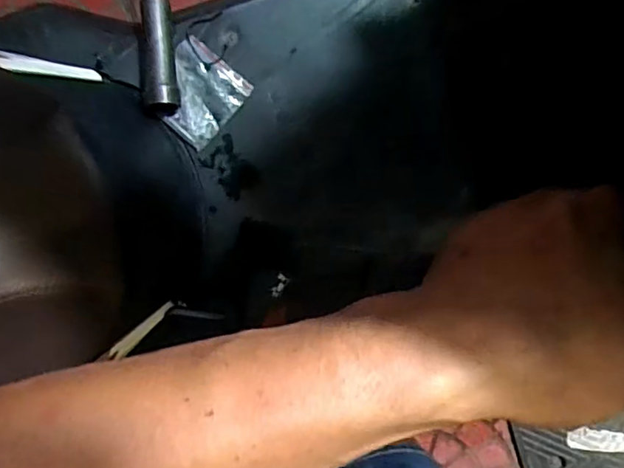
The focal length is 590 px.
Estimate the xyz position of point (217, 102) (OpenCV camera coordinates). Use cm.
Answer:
(-11.3, -15.7, 70.5)

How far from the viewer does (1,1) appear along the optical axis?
1.05m

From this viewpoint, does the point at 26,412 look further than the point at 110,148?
No

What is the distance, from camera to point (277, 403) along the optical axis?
0.18 m

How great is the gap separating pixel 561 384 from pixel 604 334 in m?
0.02

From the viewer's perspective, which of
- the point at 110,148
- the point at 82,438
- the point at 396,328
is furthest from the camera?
the point at 110,148

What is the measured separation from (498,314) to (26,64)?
0.59 meters

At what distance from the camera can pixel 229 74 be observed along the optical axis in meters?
0.70

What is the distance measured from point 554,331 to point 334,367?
2.88 inches

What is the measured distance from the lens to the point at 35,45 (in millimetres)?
663

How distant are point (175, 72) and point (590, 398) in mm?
601

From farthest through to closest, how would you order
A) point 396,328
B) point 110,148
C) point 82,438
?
point 110,148, point 396,328, point 82,438

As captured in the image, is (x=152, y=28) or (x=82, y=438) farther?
(x=152, y=28)

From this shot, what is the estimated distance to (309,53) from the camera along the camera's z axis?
71.5 cm

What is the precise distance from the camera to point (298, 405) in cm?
17.9

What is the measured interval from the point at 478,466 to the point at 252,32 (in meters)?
0.92

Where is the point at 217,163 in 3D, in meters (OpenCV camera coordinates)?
(-0.115, -0.086, 0.716)

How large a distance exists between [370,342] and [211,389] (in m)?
0.05

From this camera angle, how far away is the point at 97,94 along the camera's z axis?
2.161 ft

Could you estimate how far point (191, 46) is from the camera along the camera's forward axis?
0.69 m

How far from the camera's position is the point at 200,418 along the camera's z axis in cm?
17.4

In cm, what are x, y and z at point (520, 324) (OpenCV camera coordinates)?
(6.8, 3.0, 19.2)
